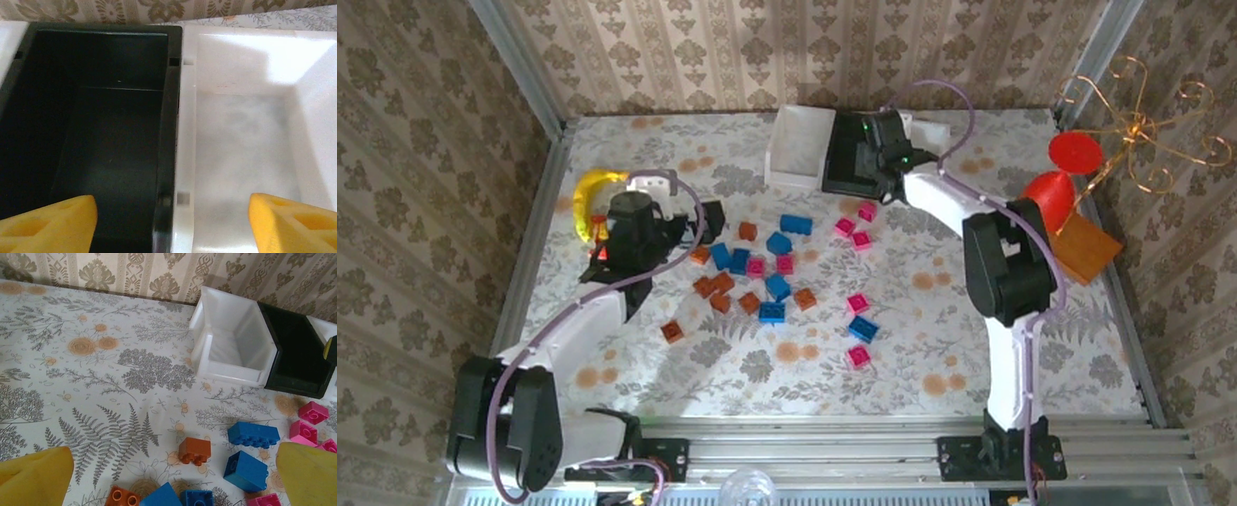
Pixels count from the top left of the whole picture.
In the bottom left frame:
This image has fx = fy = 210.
Query: camera to the bricks @ (x=253, y=434) distance pls
Result: 27.9cm.
Query: What lateral offset separates the bricks @ (x=253, y=434) from the gripper's fingertips?
Result: Right 11.0cm.
